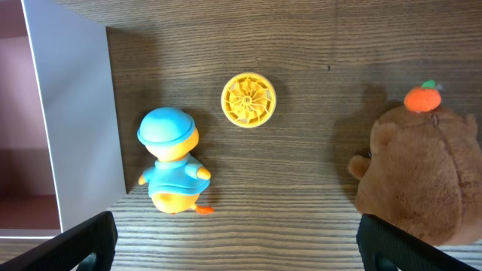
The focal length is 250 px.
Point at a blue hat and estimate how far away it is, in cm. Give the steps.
Position in the image: (168, 126)
Opposite edges: (140, 125), (193, 128)
Apparent span = sqrt((193 - 140)**2 + (128 - 125)**2) = 53 px
True span ~ 4.9 cm
Depth = focal length * true span / apparent span = 250 * 4.9 / 53 = 23.1 cm
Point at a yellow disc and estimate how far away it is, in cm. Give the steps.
Position in the image: (248, 97)
Opposite edges: (221, 100), (276, 100)
Apparent span = 276 - 221 = 55 px
True span ~ 5.0 cm
Depth = focal length * true span / apparent span = 250 * 5.0 / 55 = 22.7 cm
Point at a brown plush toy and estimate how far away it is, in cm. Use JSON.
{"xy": [419, 176], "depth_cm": 17.5}
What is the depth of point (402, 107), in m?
0.209
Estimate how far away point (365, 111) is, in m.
0.241
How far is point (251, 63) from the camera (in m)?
0.247
